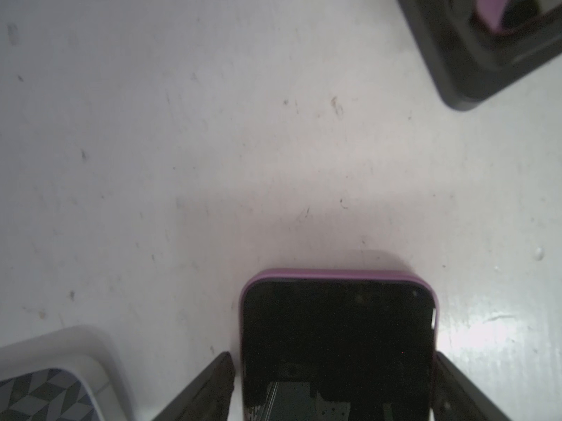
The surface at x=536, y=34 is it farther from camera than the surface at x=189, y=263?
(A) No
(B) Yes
A
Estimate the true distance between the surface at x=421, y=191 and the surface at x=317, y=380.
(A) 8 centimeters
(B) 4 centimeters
A
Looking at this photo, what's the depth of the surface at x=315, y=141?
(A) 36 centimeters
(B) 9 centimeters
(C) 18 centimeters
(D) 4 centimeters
B
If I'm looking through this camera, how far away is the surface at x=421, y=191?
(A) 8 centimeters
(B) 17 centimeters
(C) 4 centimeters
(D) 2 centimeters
A
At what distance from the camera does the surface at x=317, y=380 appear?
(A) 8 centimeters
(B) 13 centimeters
A
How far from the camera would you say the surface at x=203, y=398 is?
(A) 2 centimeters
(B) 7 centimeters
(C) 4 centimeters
B
